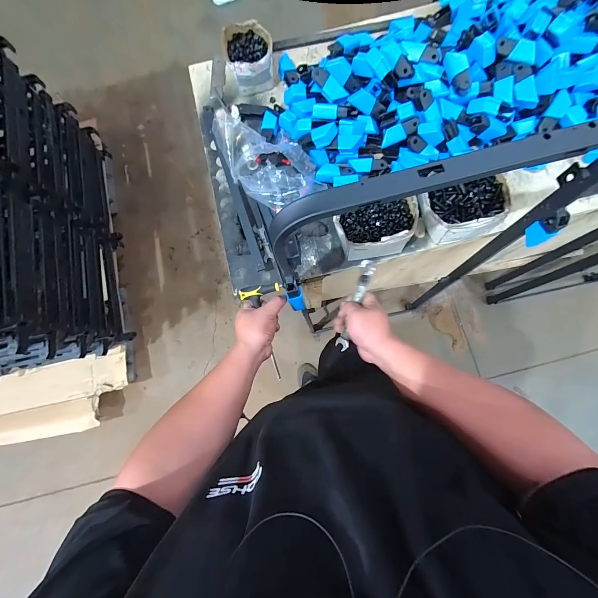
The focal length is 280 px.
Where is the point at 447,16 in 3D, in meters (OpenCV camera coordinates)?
(0.382, -0.728, 0.733)

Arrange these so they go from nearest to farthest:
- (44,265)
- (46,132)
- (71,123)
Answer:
1. (44,265)
2. (46,132)
3. (71,123)

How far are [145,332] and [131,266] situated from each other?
1.238ft

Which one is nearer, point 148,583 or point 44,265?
point 148,583

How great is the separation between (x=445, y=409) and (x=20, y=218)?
1307mm

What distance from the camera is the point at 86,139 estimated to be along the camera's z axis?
4.486 ft

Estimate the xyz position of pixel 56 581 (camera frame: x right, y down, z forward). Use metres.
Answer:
(-0.195, 0.227, 0.229)

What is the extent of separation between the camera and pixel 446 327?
54.05 inches

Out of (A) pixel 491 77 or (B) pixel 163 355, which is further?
(B) pixel 163 355

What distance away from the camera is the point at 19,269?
884 mm

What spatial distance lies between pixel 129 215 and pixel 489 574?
190.1cm

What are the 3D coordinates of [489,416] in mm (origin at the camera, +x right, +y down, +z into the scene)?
(218, 134, 325)

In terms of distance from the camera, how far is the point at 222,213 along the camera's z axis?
688mm

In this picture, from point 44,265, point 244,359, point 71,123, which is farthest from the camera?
point 71,123

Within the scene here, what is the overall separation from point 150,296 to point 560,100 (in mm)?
1749

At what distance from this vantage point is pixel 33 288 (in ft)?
3.024

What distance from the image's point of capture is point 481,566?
16.5cm

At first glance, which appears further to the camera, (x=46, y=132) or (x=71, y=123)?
(x=71, y=123)

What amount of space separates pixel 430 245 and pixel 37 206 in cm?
129.9

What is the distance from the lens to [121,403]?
4.671 ft

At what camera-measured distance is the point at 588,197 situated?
2.186 ft

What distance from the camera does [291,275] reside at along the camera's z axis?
19.85 inches

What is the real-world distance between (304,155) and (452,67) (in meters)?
0.357
